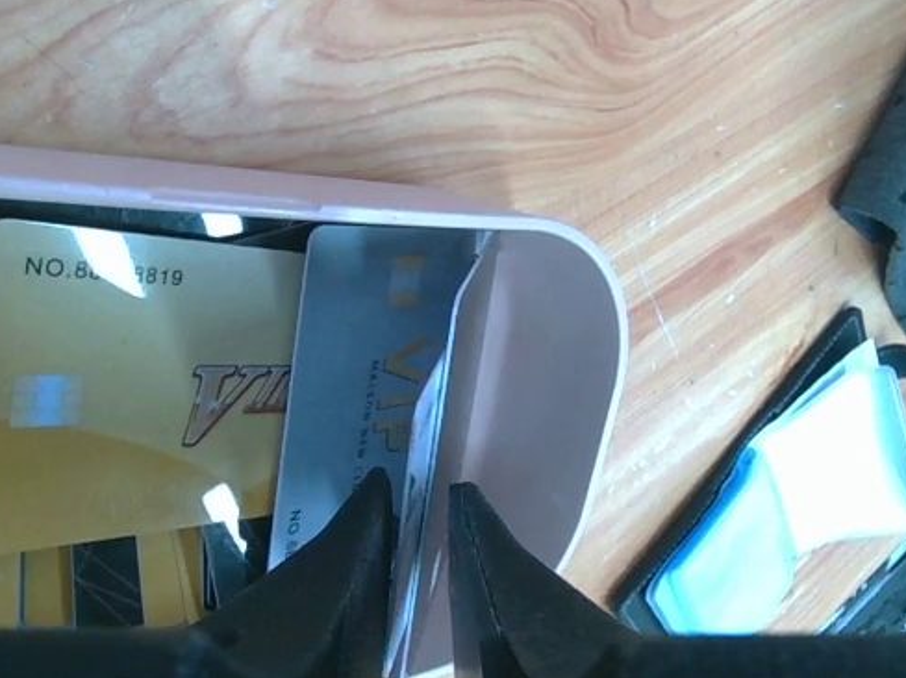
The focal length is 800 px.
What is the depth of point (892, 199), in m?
0.271
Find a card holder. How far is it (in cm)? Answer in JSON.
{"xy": [845, 332], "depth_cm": 31.9}
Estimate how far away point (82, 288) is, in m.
0.127
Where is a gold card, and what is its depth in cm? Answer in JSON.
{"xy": [136, 326], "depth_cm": 13.3}
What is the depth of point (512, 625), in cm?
7.7
